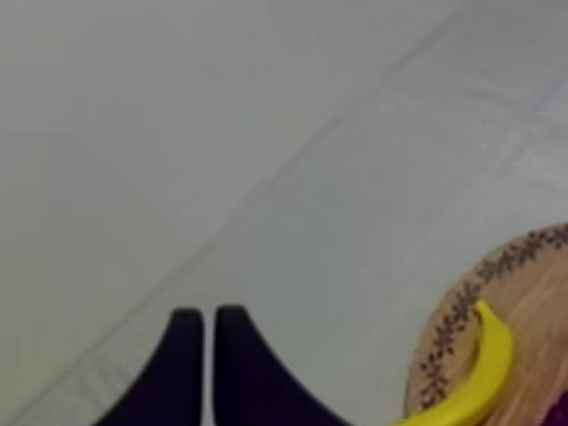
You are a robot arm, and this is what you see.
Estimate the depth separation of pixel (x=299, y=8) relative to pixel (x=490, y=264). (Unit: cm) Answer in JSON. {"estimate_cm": 12.0}
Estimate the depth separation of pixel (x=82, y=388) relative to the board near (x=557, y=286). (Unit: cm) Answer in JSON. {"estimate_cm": 14.2}
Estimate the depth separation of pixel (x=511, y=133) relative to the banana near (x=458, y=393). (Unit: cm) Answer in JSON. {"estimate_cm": 20.6}
